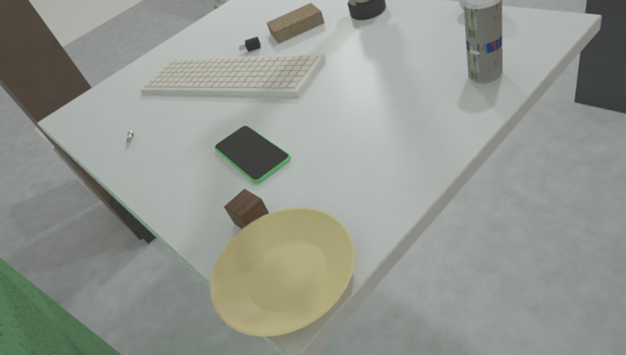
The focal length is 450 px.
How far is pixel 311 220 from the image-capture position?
0.60 metres

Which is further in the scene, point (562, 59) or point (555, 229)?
point (555, 229)

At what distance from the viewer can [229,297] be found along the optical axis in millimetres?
551

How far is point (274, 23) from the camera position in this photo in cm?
107.0

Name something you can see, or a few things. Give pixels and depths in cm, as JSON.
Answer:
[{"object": "box", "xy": [295, 22], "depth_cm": 103.9}, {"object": "plate", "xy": [283, 271], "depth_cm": 56.9}, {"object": "plug", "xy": [251, 44], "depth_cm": 105.0}, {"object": "phone", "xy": [252, 154], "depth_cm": 75.9}]

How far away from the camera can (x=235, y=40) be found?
114.0 centimetres

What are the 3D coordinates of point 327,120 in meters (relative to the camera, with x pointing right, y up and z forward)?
(0.025, 0.099, 0.782)

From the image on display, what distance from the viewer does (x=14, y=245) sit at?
2303 millimetres

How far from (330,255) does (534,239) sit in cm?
117.3

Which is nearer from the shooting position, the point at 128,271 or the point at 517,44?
the point at 517,44

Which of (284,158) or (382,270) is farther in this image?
(284,158)

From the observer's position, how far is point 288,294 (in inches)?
21.34

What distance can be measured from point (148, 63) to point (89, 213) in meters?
1.41

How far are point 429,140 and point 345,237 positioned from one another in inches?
8.56

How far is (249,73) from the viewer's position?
951 millimetres

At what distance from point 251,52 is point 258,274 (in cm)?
64.6

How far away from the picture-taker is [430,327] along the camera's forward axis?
1.38 meters

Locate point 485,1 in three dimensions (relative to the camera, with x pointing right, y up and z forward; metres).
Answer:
(0.247, 0.252, 0.646)
